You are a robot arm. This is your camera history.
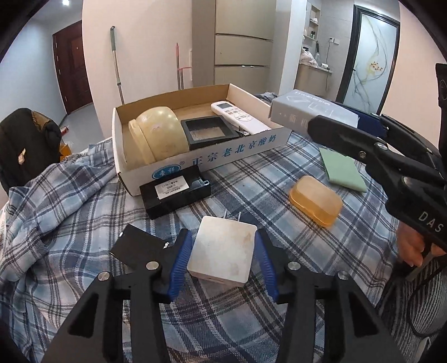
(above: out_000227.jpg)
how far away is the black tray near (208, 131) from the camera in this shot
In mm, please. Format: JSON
{"estimate_mm": 255}
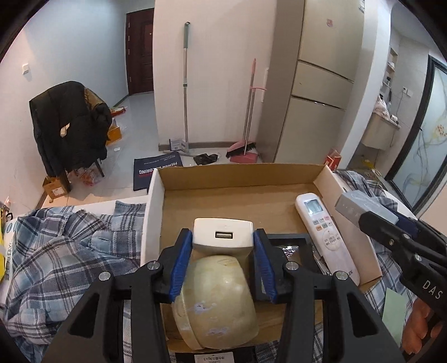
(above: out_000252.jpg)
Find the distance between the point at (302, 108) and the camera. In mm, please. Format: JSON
{"estimate_mm": 969}
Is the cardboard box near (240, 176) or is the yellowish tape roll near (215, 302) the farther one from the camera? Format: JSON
{"estimate": "cardboard box"}
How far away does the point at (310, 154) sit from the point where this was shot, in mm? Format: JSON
{"estimate_mm": 1264}
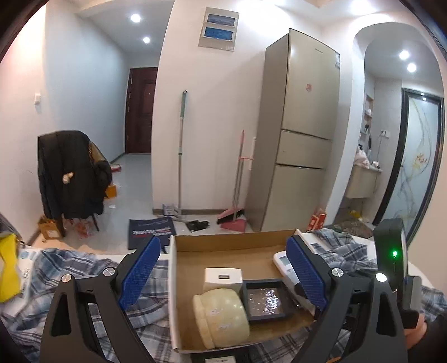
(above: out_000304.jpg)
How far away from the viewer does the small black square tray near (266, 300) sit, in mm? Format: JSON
{"estimate_mm": 207}
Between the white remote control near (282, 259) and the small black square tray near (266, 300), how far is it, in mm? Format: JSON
{"estimate_mm": 83}
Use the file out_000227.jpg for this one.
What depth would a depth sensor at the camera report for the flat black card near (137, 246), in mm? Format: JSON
{"estimate_mm": 108}
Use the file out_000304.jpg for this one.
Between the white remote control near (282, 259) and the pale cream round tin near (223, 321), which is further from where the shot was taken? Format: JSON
{"estimate": "white remote control"}
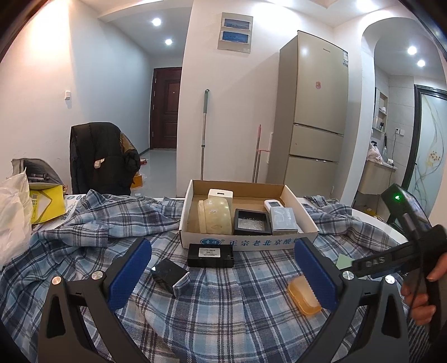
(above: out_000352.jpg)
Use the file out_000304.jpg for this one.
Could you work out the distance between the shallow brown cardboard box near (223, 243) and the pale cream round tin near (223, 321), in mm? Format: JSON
{"estimate_mm": 166}
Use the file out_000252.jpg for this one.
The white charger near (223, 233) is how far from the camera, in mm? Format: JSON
{"estimate_mm": 118}
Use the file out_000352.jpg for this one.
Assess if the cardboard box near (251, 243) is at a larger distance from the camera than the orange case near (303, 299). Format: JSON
{"estimate": true}
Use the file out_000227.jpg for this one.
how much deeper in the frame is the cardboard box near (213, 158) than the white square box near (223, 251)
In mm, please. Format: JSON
{"estimate_mm": 72}
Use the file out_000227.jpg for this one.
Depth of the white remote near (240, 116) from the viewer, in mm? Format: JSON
{"estimate_mm": 268}
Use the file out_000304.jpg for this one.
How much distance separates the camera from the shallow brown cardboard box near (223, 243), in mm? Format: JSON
{"estimate_mm": 288}
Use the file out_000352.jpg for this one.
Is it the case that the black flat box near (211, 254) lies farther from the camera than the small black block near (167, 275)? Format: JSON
{"estimate": true}
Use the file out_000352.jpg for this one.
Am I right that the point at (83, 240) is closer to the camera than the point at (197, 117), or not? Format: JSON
{"estimate": true}
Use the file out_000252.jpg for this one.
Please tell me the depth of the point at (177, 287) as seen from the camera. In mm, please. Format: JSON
{"estimate_mm": 73}
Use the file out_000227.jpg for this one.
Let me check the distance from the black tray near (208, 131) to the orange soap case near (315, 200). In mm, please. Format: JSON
{"estimate_mm": 183}
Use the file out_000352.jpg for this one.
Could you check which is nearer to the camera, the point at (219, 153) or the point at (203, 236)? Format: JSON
{"estimate": "point at (203, 236)"}
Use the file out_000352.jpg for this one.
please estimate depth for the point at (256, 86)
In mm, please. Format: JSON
{"estimate_mm": 1429}
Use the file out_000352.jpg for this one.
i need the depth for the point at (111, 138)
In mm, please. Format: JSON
{"estimate_mm": 1104}
